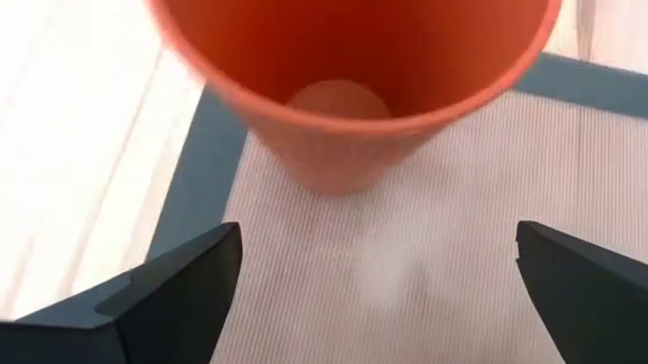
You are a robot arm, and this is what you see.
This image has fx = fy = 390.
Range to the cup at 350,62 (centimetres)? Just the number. 15.8
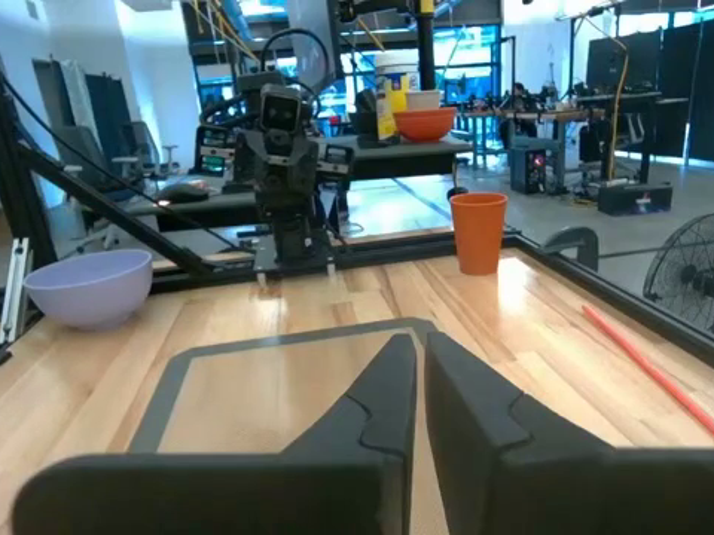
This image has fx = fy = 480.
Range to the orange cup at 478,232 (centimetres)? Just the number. 67.3
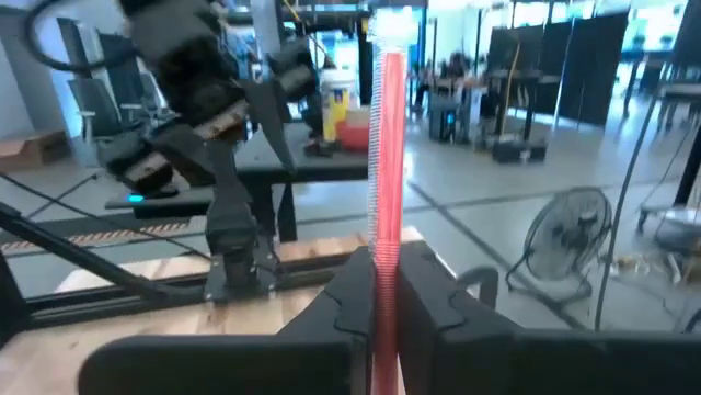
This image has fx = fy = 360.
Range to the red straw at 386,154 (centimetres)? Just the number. 9.2
